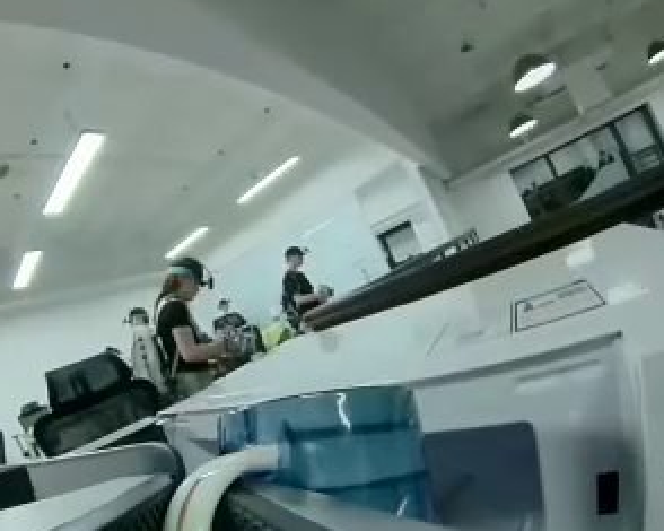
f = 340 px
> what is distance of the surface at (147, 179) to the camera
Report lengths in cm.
about 371.8 cm
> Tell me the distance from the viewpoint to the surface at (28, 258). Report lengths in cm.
about 306.4 cm
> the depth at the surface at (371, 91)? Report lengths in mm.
about 2837 mm
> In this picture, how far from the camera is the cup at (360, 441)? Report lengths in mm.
about 102 mm
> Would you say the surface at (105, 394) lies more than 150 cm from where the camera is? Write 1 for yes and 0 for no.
0
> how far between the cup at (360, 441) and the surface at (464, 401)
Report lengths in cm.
about 7.8 cm
